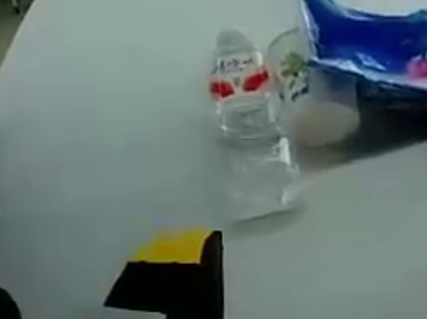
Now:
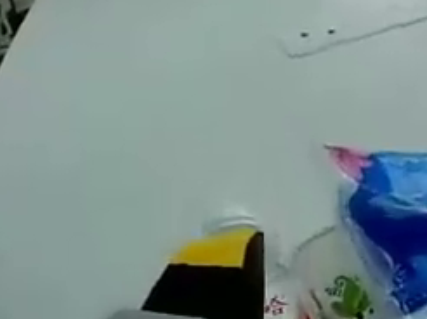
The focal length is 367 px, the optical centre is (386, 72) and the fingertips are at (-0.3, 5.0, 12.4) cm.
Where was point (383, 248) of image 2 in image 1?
[317, 25]
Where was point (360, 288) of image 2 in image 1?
[301, 59]
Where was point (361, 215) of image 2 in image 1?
[309, 3]
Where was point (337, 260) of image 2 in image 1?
[292, 47]
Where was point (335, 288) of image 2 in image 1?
[286, 61]
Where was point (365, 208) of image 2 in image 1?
[312, 0]
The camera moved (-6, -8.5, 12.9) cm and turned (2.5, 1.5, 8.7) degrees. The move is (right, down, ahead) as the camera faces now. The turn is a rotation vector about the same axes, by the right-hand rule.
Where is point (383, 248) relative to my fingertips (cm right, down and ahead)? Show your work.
In image 1: (317, 25)
Lens distortion: too large to triangulate
Estimated depth ~ 13.3 cm
Right of the camera ~ -0.1 cm
Down from the camera ~ 6.9 cm
Offset = (right, down, depth) - fingertips = (-0.1, 6.9, 13.3) - (-0.3, 5.0, 12.4) = (0.2, 1.9, 0.9) cm
Between the fingers? no
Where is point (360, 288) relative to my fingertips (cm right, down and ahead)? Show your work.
In image 1: (301, 59)
Lens distortion: too large to triangulate
Estimated depth ~ 14.4 cm
Right of the camera ~ -1.2 cm
Down from the camera ~ 9.7 cm
Offset = (right, down, depth) - fingertips = (-1.2, 9.7, 14.4) - (-0.3, 5.0, 12.4) = (-0.9, 4.7, 2.0) cm
Between the fingers? no
